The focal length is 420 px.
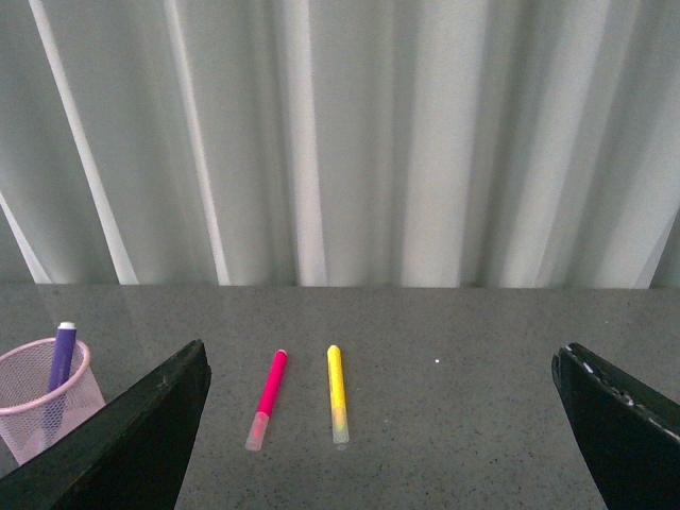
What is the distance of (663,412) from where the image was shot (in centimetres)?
7.2

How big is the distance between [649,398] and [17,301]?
800 mm

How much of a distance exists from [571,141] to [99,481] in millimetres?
600

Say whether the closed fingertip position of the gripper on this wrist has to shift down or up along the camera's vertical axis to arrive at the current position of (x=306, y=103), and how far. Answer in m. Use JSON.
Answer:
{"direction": "up", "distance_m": 0.218}

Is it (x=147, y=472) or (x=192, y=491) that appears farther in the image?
(x=192, y=491)

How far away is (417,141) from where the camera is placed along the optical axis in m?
0.56

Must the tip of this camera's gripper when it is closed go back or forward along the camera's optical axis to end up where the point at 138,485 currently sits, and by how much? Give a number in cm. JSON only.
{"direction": "back", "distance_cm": 2.8}

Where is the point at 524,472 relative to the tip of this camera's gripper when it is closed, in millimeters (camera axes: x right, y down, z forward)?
(159, 170, 281)

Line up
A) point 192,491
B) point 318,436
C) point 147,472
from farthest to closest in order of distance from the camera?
1. point 318,436
2. point 192,491
3. point 147,472

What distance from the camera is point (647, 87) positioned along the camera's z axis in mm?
532

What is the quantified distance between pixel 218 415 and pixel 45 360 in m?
0.17

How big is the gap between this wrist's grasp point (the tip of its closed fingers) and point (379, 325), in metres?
0.48

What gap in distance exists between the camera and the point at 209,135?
561 mm

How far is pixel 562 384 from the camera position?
9.6 cm

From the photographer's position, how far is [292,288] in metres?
0.67

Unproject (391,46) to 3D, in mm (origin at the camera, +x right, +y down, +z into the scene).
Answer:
(63, -263, 518)

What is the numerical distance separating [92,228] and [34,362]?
14.17 inches

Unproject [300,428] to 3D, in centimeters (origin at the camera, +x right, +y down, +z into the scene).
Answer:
(-4.1, 17.1, 42.9)

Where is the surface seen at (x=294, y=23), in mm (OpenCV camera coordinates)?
(-53, -273, 485)

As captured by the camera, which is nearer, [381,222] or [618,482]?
[618,482]

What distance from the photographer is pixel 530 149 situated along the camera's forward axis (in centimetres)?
56.0

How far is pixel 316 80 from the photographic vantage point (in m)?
0.51

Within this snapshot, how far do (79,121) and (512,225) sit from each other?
60.6cm

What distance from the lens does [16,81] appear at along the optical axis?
21.57 inches

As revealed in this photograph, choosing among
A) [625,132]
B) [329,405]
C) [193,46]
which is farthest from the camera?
[625,132]

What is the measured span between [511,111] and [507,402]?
37.2 centimetres

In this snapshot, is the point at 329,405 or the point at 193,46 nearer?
the point at 329,405
